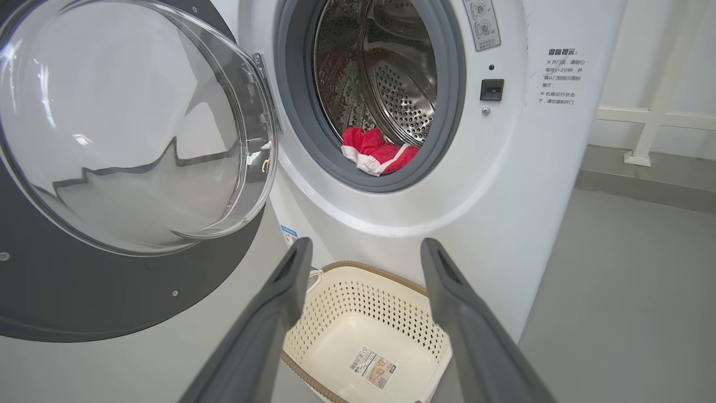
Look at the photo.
In three-dimensional space, how far apart are point (285, 42) and point (656, 357), in cm? 83.3 centimeters.
Point (554, 319) closer than point (285, 42)? Write 1 for yes and 0 for no. 0
From where the camera stands, is point (536, 334) or point (607, 141) closer? Point (536, 334).
Point (324, 183) — depth, in cm? 55.1 centimeters.
please estimate depth for point (339, 365)
Give it in cm. 51.1 centimeters.
Let me check the distance from point (324, 183) to point (554, 319). Give it in cm. 53.9 centimeters.
Find the depth of point (656, 357). Give it in cm. 45.1 centimeters.
